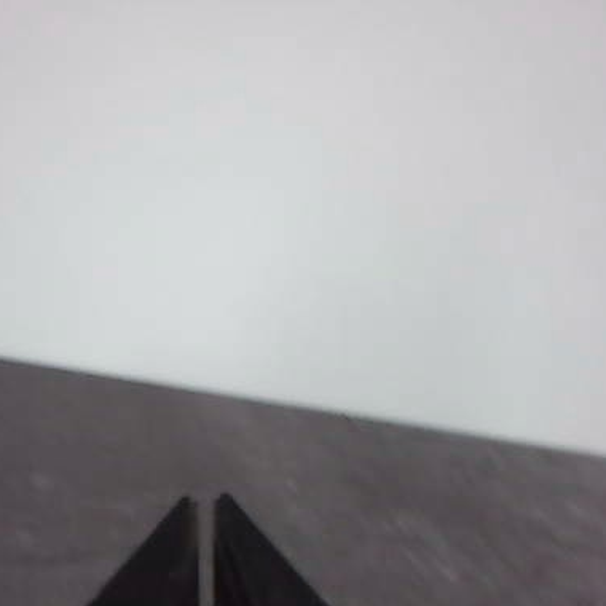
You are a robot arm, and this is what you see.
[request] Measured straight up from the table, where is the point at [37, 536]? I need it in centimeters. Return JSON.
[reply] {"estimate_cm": 0.0}
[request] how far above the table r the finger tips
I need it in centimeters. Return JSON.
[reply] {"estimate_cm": 34.3}
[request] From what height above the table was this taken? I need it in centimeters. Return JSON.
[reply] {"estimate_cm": 42.0}
